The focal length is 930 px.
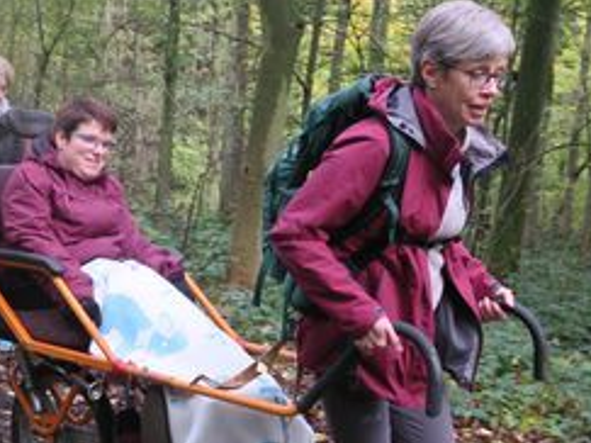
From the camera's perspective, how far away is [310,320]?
294 cm

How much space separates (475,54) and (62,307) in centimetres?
189

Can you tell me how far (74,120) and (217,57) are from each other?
49.6ft

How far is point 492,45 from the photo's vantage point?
2.73 metres

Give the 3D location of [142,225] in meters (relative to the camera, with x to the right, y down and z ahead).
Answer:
(-1.92, 0.05, 11.53)

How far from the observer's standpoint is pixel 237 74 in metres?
15.4

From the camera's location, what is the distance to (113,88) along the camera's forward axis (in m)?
18.4

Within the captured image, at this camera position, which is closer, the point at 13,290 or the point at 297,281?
the point at 297,281

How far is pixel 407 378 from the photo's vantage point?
284 centimetres

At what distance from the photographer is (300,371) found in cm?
307

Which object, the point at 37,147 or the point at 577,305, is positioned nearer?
the point at 37,147

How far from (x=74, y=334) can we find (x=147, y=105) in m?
18.0

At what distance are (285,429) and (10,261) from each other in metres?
1.32

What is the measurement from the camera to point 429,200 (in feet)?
9.35

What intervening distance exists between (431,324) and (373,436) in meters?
0.40

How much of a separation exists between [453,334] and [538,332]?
0.26 meters

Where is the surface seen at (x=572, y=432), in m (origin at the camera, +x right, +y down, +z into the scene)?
(1.64, 1.26, 5.92)

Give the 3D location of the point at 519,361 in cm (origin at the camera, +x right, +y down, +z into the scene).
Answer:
(163, 104, 725)

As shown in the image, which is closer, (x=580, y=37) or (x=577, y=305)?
(x=577, y=305)

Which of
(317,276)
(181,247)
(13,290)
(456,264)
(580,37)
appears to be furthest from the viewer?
(580,37)

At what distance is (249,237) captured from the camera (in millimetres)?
8665

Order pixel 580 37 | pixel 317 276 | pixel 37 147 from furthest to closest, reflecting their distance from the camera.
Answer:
pixel 580 37 > pixel 37 147 > pixel 317 276

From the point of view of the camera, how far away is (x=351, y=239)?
2808 millimetres
